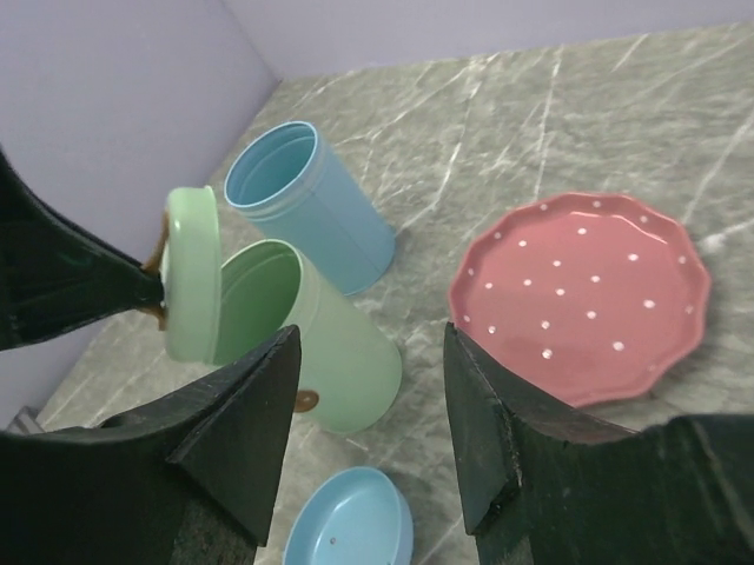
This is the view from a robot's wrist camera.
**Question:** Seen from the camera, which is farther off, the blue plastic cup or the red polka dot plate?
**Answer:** The blue plastic cup

